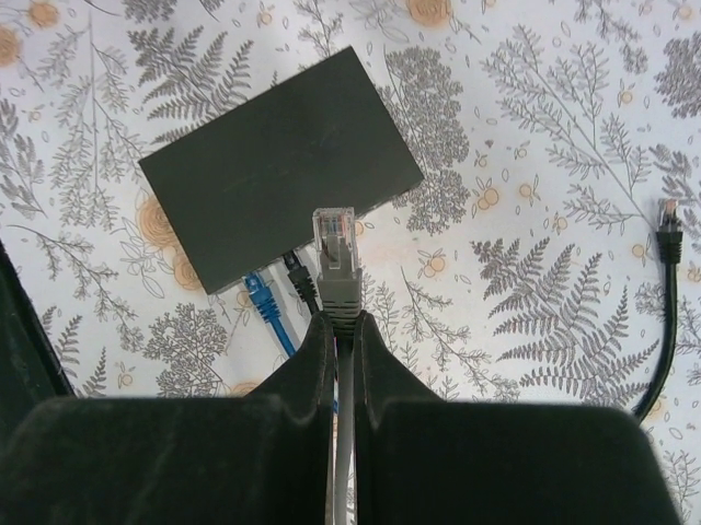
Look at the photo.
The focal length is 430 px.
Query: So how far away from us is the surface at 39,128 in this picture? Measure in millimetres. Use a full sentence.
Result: The surface at 39,128 is at a depth of 305 millimetres.
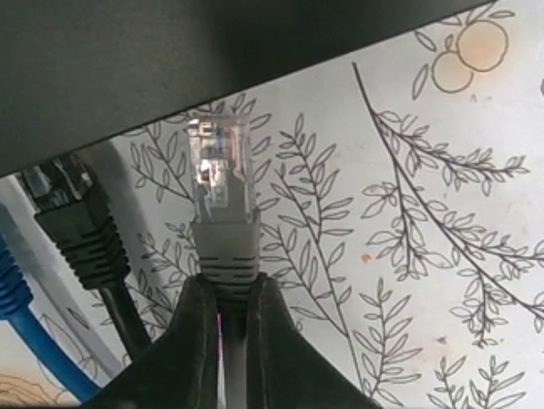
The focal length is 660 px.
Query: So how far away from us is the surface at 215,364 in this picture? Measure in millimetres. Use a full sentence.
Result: The surface at 215,364 is at a depth of 93 millimetres.
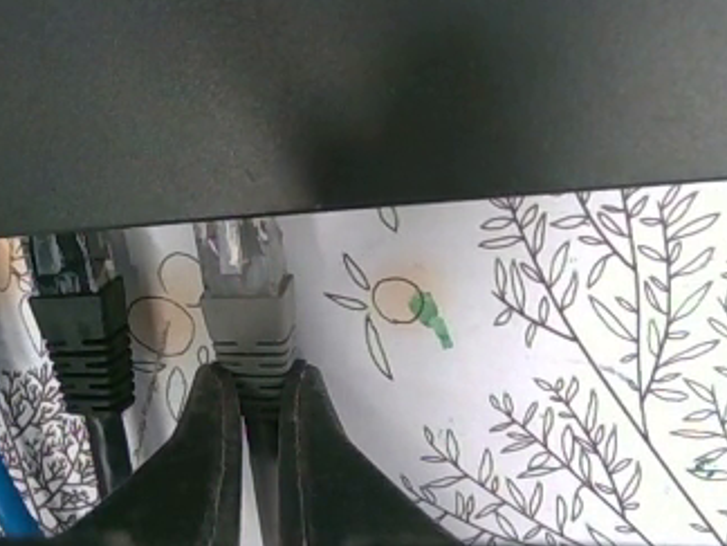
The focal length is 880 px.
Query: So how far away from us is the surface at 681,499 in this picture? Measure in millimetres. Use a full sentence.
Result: The surface at 681,499 is at a depth of 149 millimetres.
